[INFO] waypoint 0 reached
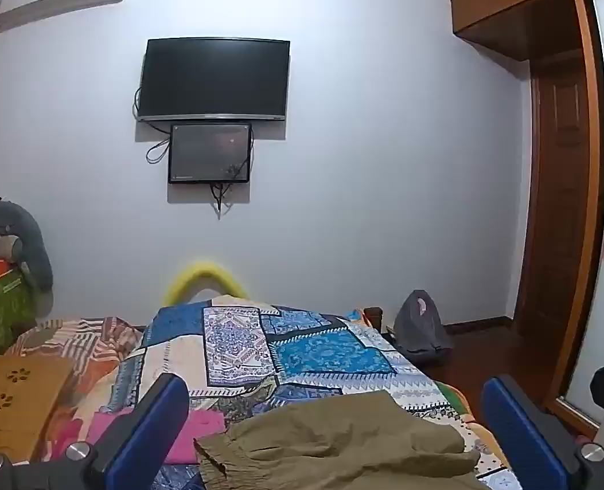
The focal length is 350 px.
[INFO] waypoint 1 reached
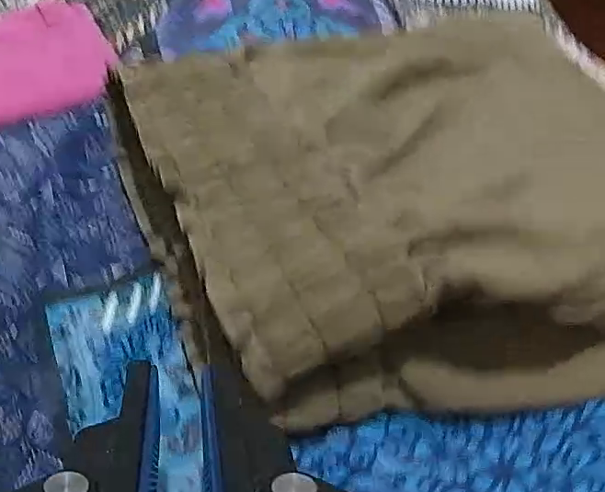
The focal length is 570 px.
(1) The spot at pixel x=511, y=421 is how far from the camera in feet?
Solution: The camera is separated from the spot at pixel x=511, y=421 by 0.5ft.
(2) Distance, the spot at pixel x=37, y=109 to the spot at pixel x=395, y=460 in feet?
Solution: From the spot at pixel x=37, y=109 to the spot at pixel x=395, y=460 it is 0.9ft.
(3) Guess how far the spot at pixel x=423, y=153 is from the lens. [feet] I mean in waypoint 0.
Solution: The estimated depth of the spot at pixel x=423, y=153 from the camera is 6.4ft.
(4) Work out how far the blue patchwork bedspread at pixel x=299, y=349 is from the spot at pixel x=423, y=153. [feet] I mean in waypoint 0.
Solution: The distance of the blue patchwork bedspread at pixel x=299, y=349 from the spot at pixel x=423, y=153 is about 5.0ft.
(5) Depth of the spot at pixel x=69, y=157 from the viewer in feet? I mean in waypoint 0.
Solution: As far as I can tell, the spot at pixel x=69, y=157 is 4.9ft from the camera.
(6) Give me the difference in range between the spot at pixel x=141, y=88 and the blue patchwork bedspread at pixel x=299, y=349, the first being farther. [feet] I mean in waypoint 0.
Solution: Depth-wise, the spot at pixel x=141, y=88 exceeds the blue patchwork bedspread at pixel x=299, y=349 by 2.0ft.
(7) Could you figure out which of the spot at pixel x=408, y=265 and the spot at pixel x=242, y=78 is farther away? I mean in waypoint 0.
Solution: Comparing the spot at pixel x=408, y=265 with the spot at pixel x=242, y=78, the object at greater depth is the spot at pixel x=408, y=265.
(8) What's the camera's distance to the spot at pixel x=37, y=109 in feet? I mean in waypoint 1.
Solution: The z-distance from the camera to the spot at pixel x=37, y=109 is 1.0ft.
